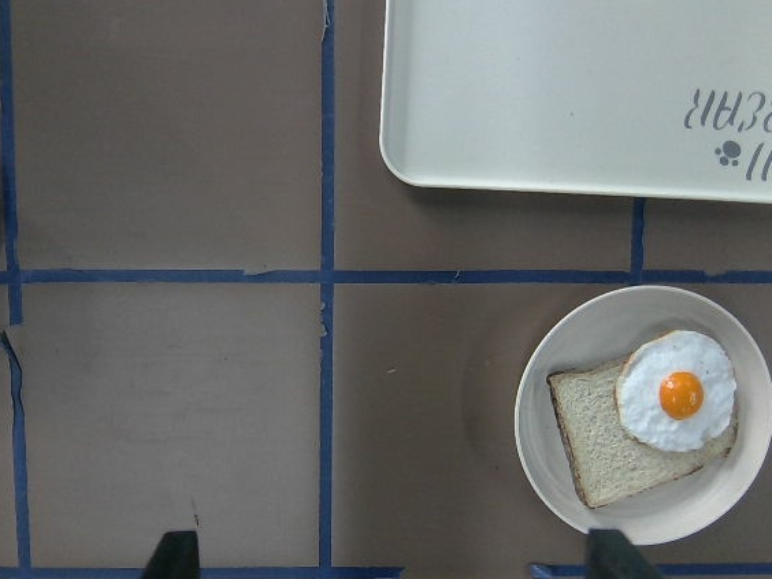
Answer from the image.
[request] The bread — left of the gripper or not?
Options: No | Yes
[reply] No
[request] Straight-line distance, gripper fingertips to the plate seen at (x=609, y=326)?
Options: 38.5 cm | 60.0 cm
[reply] 38.5 cm
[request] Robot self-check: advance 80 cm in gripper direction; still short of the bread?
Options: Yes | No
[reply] No
